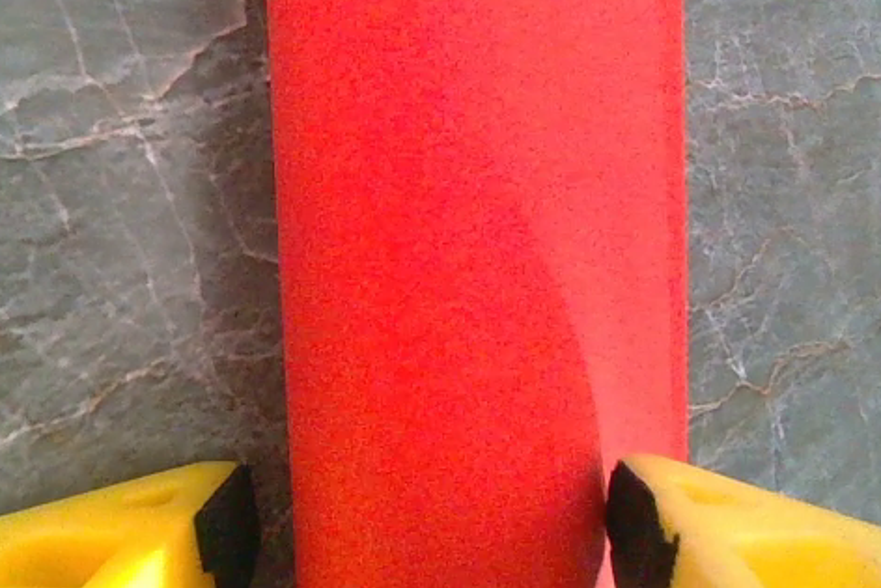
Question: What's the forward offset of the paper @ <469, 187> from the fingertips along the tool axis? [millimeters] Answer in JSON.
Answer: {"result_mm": 9}

